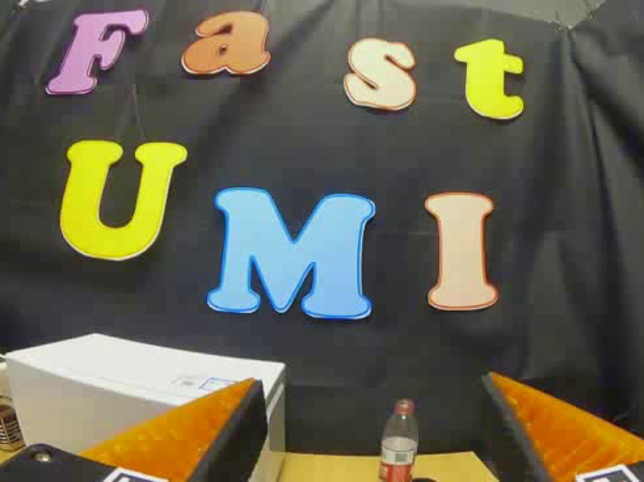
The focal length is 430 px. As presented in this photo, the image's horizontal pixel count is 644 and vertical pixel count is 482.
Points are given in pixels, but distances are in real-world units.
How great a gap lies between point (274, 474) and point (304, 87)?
94.0cm

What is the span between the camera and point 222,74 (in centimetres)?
94.6

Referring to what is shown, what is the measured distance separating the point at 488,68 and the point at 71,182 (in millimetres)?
1111

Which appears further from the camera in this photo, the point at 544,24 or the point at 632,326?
the point at 544,24

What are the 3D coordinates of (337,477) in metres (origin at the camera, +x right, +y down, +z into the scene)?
(0.015, 0.519, 0.692)

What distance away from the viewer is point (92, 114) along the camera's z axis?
3.022ft

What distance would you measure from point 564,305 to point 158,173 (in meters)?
0.98

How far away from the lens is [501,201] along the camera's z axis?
0.89 metres

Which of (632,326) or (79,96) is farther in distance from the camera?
(79,96)

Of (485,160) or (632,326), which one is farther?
(485,160)

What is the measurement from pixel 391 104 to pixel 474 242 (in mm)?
419

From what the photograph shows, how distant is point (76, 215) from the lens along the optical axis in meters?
0.88

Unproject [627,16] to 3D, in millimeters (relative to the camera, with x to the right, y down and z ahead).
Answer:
(751, -629, 694)

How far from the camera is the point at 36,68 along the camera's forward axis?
94.3 cm

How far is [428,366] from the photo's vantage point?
84.3 centimetres

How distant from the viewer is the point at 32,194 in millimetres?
885

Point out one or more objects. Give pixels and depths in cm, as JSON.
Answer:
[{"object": "plastic bottle", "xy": [399, 445], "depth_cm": 62.7}, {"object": "microwave", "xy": [123, 402], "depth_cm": 49.1}]

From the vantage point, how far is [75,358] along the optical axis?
60.2 centimetres
